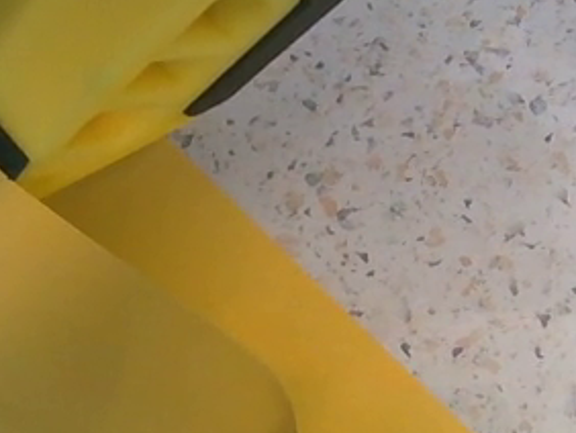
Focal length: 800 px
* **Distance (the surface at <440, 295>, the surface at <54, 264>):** 3 in.
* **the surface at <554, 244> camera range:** 6 in.
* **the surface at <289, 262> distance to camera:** 6 in.
